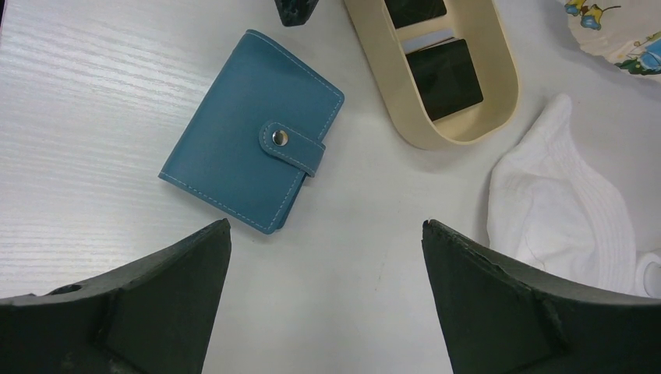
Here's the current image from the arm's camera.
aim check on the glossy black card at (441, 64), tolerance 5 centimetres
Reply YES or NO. NO.
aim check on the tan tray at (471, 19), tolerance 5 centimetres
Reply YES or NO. NO.
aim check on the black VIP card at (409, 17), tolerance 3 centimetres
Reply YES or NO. NO.
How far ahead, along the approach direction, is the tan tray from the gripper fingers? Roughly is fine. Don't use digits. Nineteen centimetres.
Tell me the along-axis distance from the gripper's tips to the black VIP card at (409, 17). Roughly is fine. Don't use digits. Nineteen centimetres.
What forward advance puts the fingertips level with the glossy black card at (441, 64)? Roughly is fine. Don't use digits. Sixteen centimetres.
